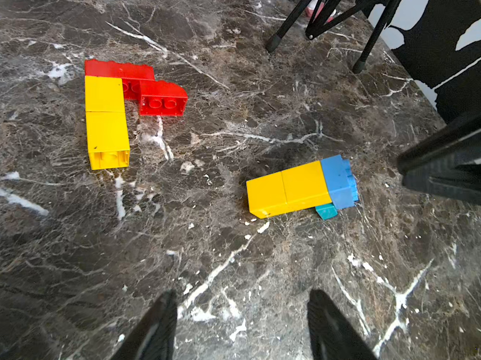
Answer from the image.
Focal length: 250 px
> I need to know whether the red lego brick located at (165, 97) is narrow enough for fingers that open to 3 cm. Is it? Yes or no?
no
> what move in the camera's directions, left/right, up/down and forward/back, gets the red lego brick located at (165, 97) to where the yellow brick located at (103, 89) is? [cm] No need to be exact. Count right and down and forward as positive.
-5, 0, -3
